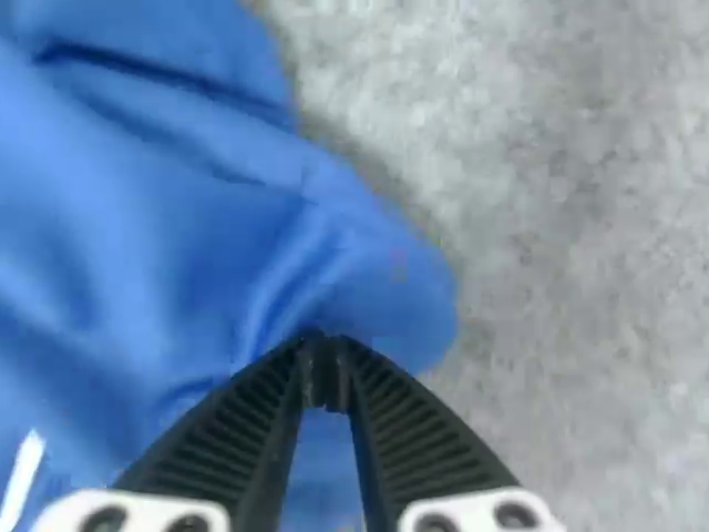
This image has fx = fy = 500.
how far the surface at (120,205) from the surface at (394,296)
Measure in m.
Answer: 0.070 metres
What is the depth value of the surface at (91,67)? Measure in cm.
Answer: 11.5 centimetres
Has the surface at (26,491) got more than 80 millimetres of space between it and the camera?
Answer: yes
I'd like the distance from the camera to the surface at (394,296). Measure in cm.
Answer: 13.1 centimetres
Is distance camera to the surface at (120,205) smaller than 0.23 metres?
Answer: yes
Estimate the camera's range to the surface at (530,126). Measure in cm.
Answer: 13.9 centimetres
